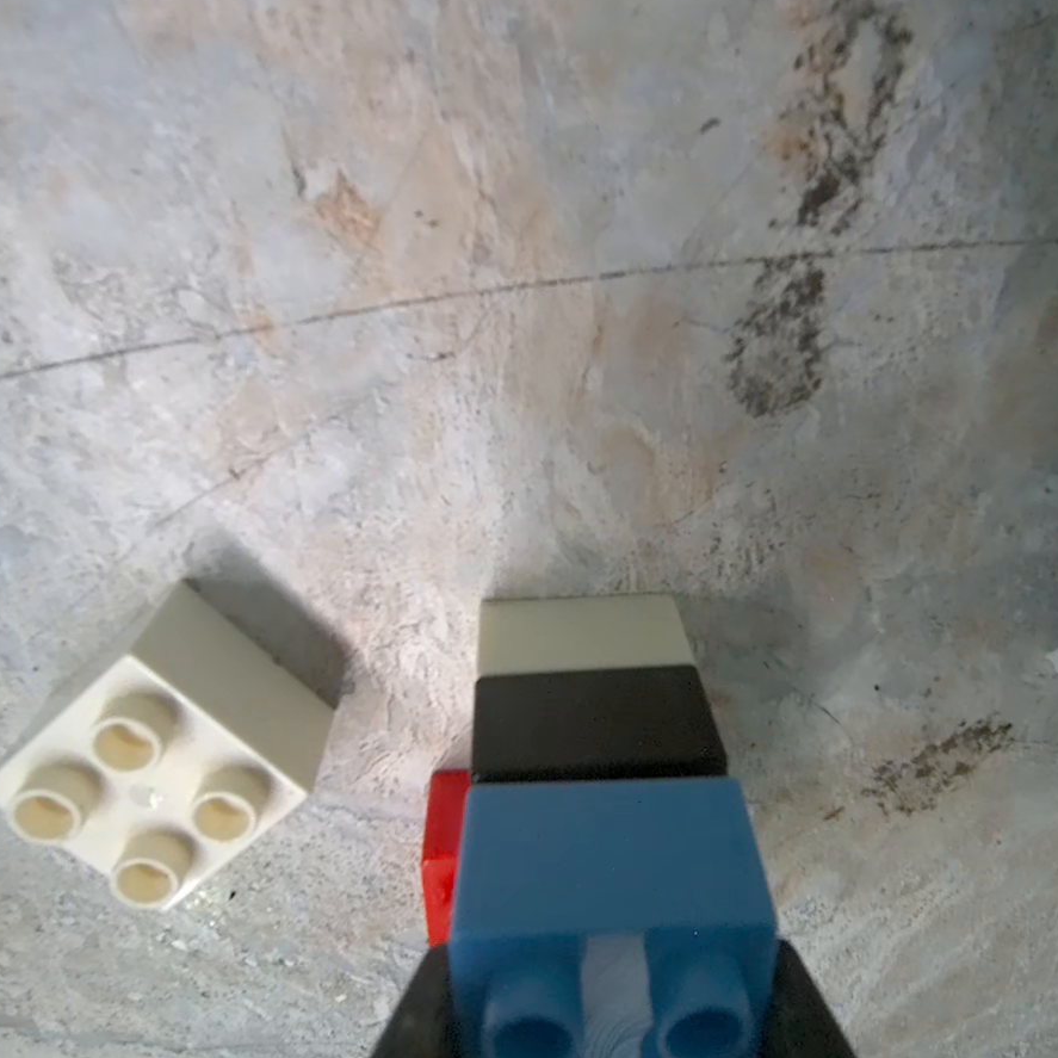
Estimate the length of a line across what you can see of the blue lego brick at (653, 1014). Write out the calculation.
Actual span ≈ 3.2 cm
Opposite edges: (457, 1014), (762, 1014)
Span in pixels = 762 - 457 = 305 px
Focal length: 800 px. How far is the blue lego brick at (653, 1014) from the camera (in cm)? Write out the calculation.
Distance from the camera = focal length * actual span / span in pixels = 800 * 3.2 / 305 = 8.4 cm
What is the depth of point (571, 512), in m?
0.126
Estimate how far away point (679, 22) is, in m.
0.101
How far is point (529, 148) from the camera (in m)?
0.104
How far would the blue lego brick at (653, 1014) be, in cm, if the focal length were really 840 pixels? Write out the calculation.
Distance from the camera = focal length * actual span / span in pixels = 840 * 3.2 / 305 = 8.8 cm
